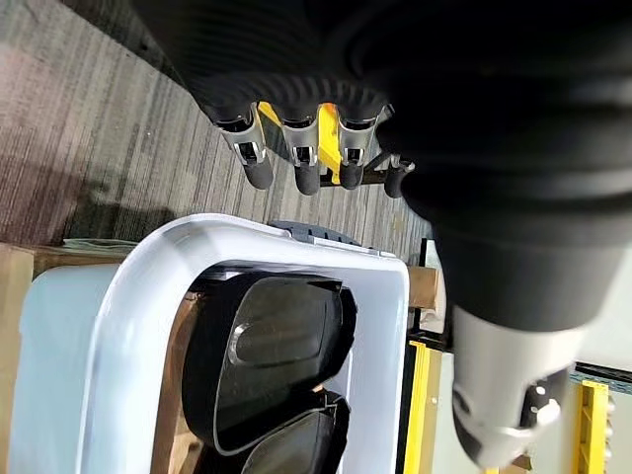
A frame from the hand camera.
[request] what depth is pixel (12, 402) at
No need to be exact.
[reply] 12 in.
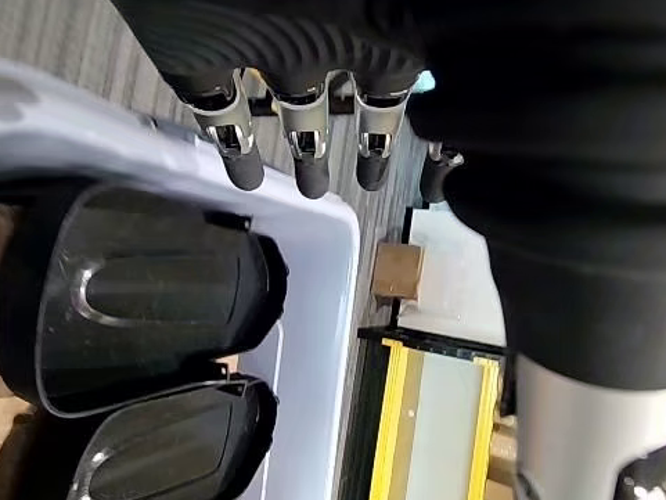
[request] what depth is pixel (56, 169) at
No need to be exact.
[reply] 8 in.
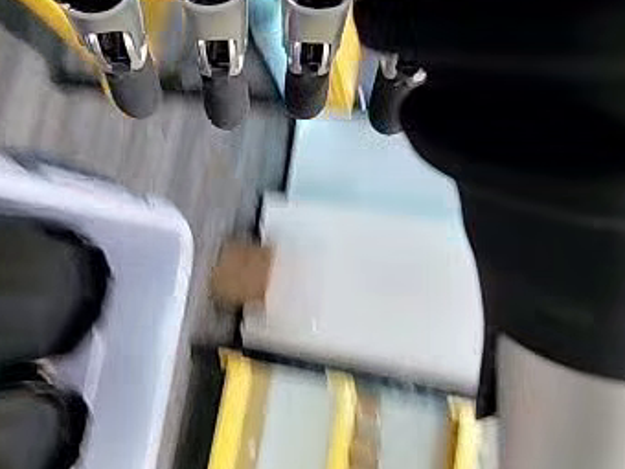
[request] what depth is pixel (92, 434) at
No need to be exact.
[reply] 21 in.
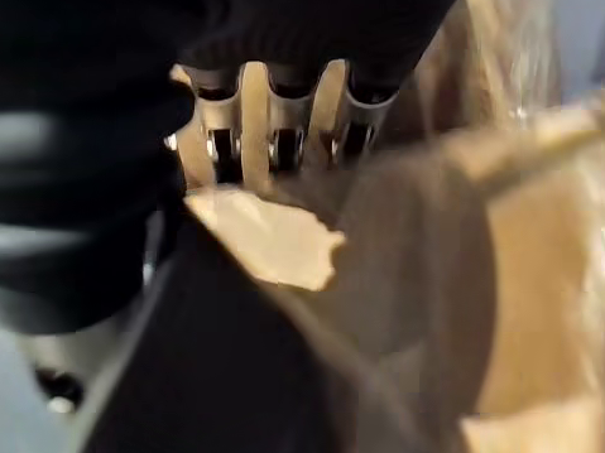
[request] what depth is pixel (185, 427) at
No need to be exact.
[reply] 3 in.
